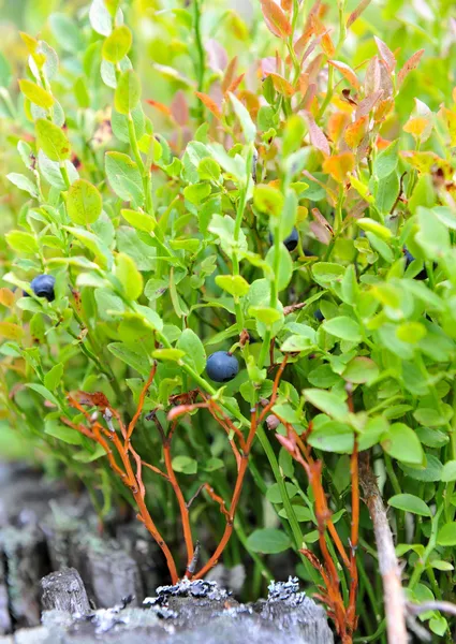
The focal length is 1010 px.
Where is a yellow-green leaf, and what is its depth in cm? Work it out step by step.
Position in the image: (84, 203)
Endpoints: (81, 179), (86, 224)
Size in the image = sqrt((86 - 81)^2 + (224 - 179)^2) = 45 px
Physical size ≈ 1.4 cm
Distance from the camera = focal length * physical size / size in the image = 1010 * 1.4 / 45 = 31.4 cm
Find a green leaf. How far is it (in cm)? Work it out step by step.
Position in the image: (124, 177)
Endpoints: (111, 152), (140, 205)
Size in the image = sqrt((140 - 111)^2 + (205 - 152)^2) = 60 px
Physical size ≈ 1.9 cm
Distance from the camera = focal length * physical size / size in the image = 1010 * 1.9 / 60 = 32.0 cm
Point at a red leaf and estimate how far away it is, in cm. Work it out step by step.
Position in the image: (317, 135)
Endpoints: (306, 112), (327, 156)
Size in the image = sqrt((327 - 306)^2 + (156 - 112)^2) = 49 px
Physical size ≈ 1.5 cm
Distance from the camera = focal length * physical size / size in the image = 1010 * 1.5 / 49 = 30.9 cm
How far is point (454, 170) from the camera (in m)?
0.306
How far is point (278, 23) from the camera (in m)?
0.319
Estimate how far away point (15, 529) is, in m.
0.426
